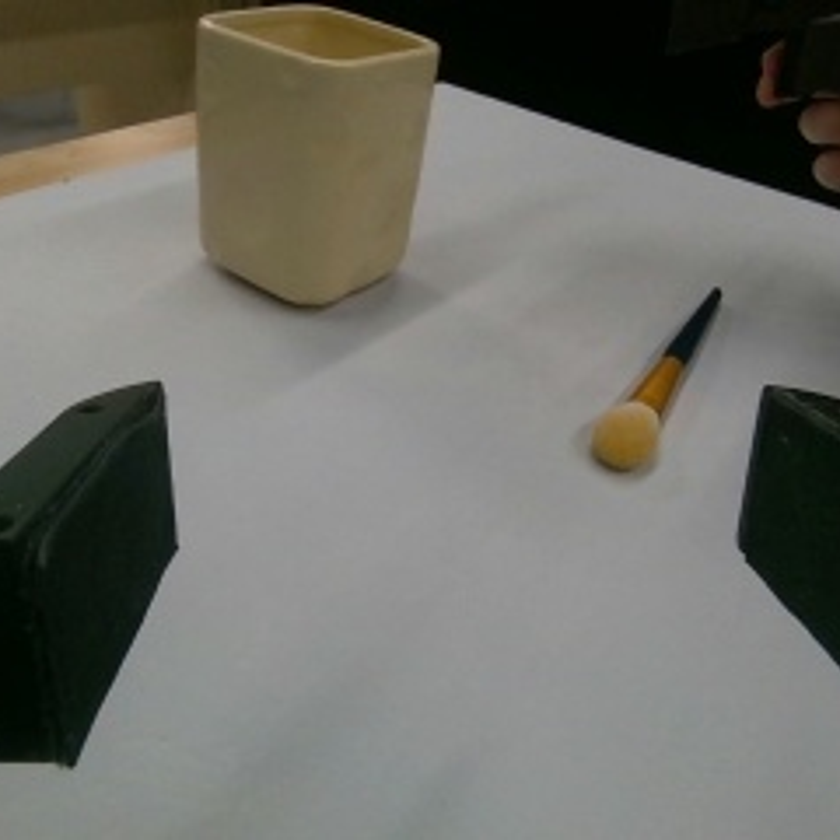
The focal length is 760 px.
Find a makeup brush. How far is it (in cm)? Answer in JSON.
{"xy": [624, 432], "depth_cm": 28.6}
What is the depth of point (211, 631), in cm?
21.3
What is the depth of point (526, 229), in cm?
45.2
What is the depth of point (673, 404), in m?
0.329
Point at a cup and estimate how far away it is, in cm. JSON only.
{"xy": [316, 78], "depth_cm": 28.6}
